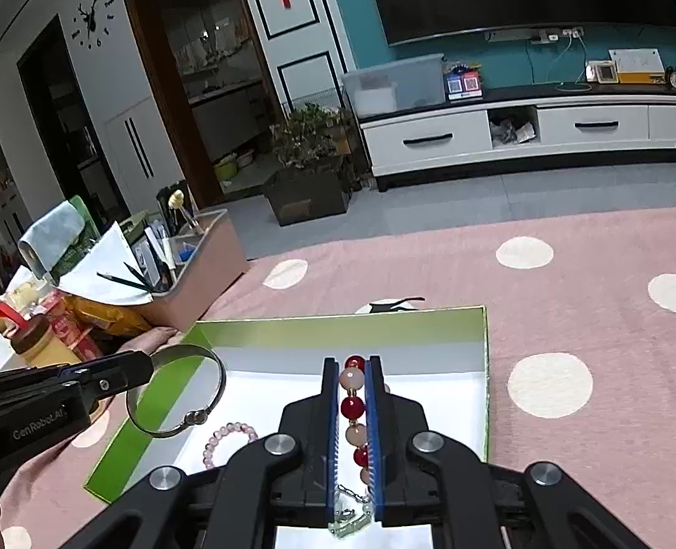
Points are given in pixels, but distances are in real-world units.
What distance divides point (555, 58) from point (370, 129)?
1.072 m

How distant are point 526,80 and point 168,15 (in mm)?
3586

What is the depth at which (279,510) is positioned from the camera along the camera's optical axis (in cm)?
6.5

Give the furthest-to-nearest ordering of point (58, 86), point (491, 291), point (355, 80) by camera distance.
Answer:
point (58, 86) → point (355, 80) → point (491, 291)

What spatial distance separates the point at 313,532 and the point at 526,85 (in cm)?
204.4

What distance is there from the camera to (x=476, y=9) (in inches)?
57.48

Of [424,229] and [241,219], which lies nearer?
[424,229]

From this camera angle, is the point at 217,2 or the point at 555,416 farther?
the point at 217,2

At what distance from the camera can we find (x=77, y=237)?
1.960 feet

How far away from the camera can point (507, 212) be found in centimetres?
141.4

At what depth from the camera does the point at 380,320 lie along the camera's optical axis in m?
0.297

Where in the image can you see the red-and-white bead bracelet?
[354, 407]

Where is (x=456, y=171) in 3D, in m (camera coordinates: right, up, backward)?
(0.578, 0.507, -1.766)

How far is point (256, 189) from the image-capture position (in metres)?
2.699

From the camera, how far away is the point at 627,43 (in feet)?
4.187

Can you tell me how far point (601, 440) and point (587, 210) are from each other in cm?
134.7

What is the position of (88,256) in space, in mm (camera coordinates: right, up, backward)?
(-422, 29, -545)

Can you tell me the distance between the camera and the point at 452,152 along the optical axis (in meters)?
1.682
